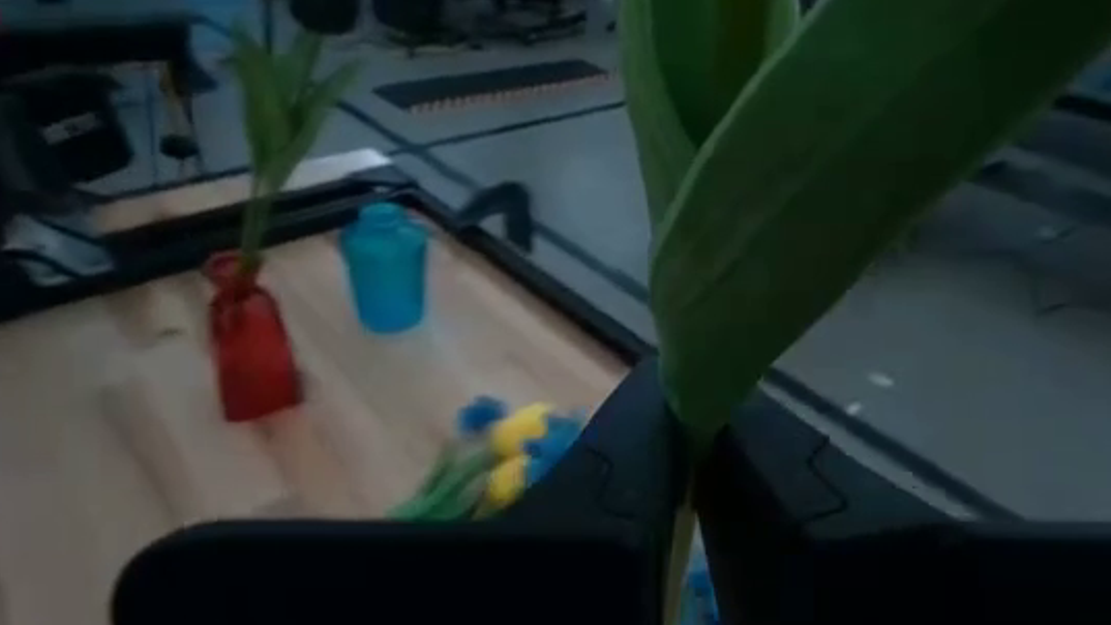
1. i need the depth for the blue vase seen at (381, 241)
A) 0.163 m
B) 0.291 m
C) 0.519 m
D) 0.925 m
C
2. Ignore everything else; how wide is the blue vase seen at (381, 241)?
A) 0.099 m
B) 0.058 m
B
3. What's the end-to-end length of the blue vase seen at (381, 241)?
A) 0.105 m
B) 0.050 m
A
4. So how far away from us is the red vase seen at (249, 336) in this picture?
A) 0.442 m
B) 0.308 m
A
